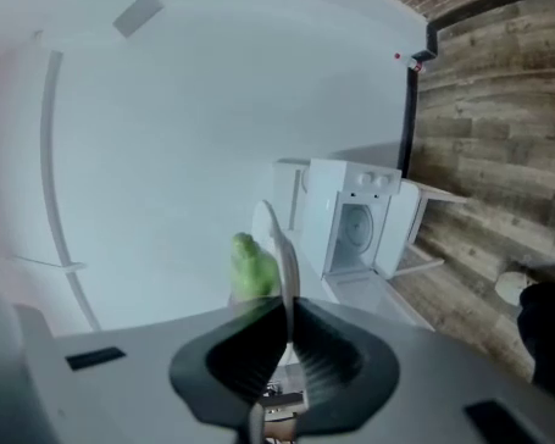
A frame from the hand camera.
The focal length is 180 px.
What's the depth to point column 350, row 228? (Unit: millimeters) 809 mm.
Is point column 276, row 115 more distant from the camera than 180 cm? No.
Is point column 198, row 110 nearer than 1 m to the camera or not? Yes.
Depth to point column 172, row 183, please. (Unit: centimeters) 76 cm.
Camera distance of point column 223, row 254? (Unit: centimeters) 92 cm.
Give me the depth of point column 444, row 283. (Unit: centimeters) 72 cm.
